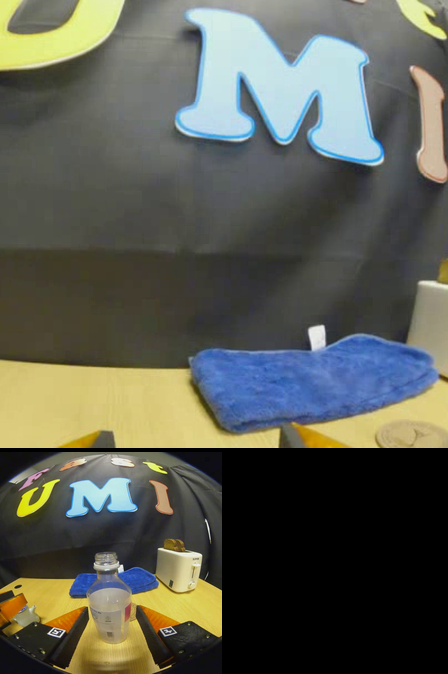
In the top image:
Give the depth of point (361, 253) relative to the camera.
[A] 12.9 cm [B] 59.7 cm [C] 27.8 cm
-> B
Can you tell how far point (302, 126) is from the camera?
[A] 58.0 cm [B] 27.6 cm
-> A
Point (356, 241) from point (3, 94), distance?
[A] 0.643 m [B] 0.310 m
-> A
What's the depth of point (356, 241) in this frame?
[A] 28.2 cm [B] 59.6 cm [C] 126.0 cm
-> B
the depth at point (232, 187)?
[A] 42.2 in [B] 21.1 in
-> B
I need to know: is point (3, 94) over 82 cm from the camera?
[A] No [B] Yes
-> A
